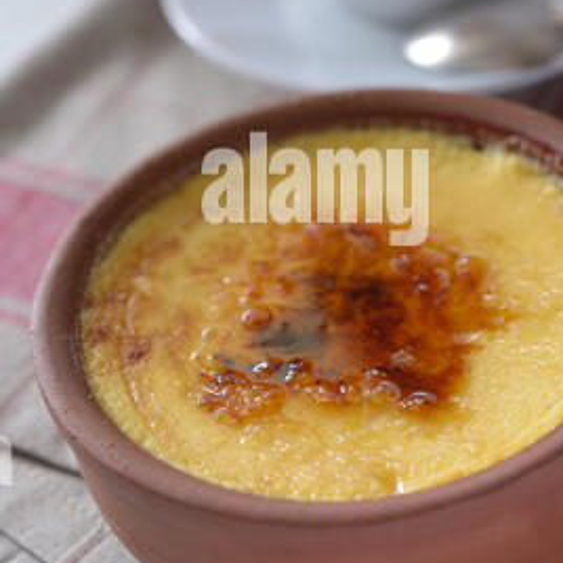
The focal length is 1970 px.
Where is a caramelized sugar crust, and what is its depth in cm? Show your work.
Location: (351, 324)
Endpoints: (200, 370), (494, 293)
Size in the image = √((494 - 200)² + (370 - 293)²) = 304 px
Actual size ≈ 5.9 cm
Depth = focal length × actual size / size in the image = 1970 × 5.9 / 304 = 38.2 cm
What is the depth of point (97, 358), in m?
0.380
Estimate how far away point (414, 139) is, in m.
0.419
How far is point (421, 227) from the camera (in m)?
0.403
